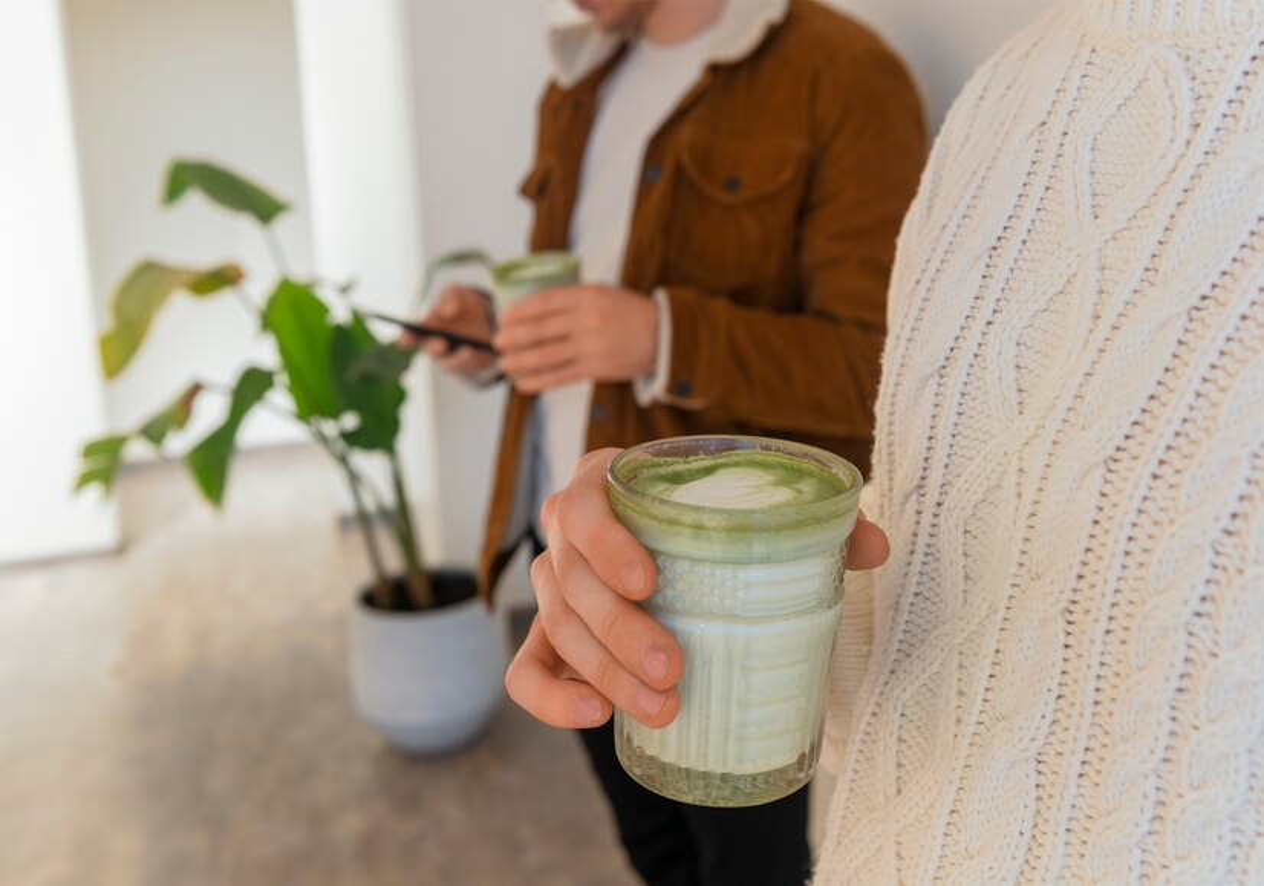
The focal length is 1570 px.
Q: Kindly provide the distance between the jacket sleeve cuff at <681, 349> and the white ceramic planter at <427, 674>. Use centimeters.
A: 108.1 cm.
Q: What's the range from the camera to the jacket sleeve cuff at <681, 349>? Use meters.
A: 1.476 m.
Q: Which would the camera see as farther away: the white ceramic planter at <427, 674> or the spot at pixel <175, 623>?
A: The spot at pixel <175, 623>.
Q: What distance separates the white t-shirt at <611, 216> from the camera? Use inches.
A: 65.2 in.
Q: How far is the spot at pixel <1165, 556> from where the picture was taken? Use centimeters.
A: 88.4 cm.
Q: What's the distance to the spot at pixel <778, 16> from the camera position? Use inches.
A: 58.9 in.
